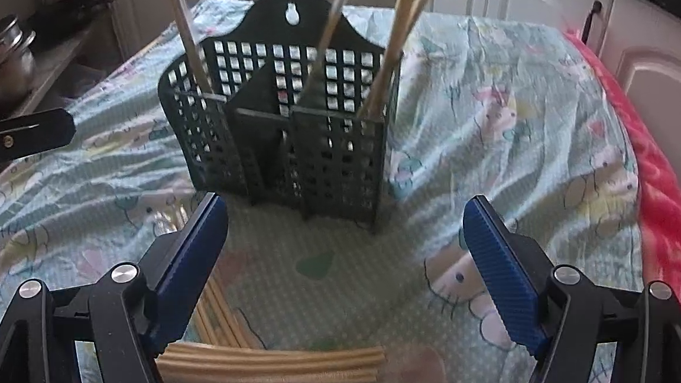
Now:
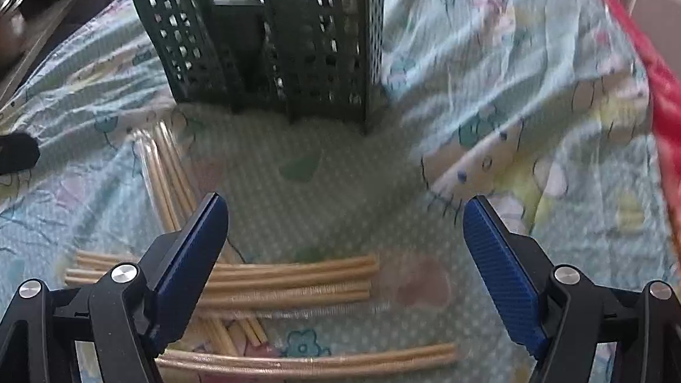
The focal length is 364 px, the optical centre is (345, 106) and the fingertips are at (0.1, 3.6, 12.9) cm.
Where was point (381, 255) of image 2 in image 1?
[387, 346]
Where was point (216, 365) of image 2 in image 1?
out of view
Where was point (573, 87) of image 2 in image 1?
[566, 185]
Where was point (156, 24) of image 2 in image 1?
[180, 118]
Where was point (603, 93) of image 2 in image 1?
[594, 188]
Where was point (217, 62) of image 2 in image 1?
[237, 159]
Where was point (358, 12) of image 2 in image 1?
[375, 136]
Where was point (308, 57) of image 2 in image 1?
[324, 153]
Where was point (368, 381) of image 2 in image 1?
out of view
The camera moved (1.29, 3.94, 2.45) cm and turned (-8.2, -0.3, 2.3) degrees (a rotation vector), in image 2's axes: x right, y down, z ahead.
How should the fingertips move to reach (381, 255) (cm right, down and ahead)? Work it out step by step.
Match in image 1: (387, 346)
Lens distortion: too large to triangulate
Depth ≈ 18.9 cm
Right of the camera ≈ 2.0 cm
Down from the camera ≈ 8.2 cm
Offset = (right, down, depth) - fingertips = (2.0, 8.2, 18.9) - (0.1, 3.6, 12.9) = (1.9, 4.6, 6.0) cm
Between the fingers? no
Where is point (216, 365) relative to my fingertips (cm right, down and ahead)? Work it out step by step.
Match in image 1: out of view, so can't triangulate
Depth ≈ 13.9 cm
Right of the camera ≈ -6.5 cm
Down from the camera ≈ 12.9 cm
Offset = (right, down, depth) - fingertips = (-6.5, 12.9, 13.9) - (0.1, 3.6, 12.9) = (-6.6, 9.3, 1.0) cm
Between the fingers? no
